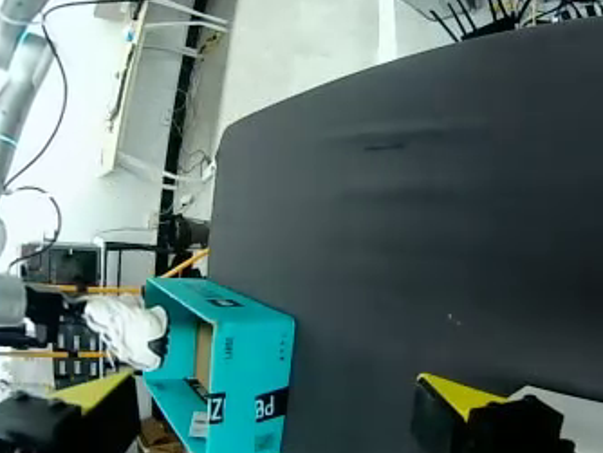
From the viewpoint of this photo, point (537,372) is 1.1ft away.
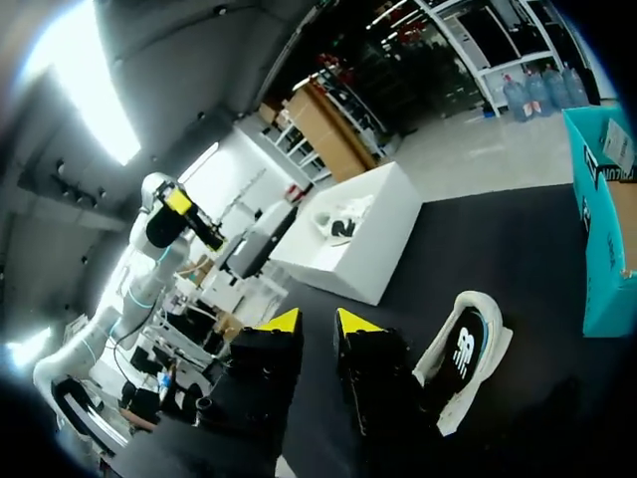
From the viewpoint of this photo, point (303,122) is 10.8ft away.
